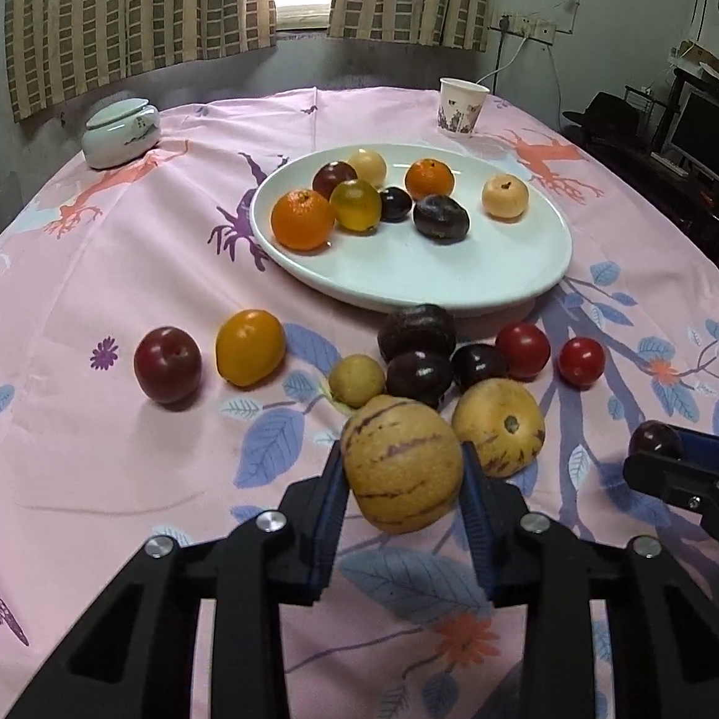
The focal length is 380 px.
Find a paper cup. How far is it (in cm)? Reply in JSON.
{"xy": [462, 108], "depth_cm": 45.1}
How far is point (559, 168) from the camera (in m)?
0.44
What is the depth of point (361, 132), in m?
0.47
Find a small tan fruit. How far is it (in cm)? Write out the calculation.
Position in the image: (357, 382)
Opposite edges: (332, 394), (380, 366)
Size in the image = √((380 − 332)² + (394 − 366)²) = 56 px
True size ≈ 2.8 cm
Distance from the camera = focal length × true size / size in the image = 380 × 2.8 / 56 = 19.0 cm
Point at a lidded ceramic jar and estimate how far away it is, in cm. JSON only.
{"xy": [119, 131], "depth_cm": 36.5}
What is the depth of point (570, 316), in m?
0.26
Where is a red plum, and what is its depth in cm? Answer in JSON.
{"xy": [168, 363], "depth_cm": 16.8}
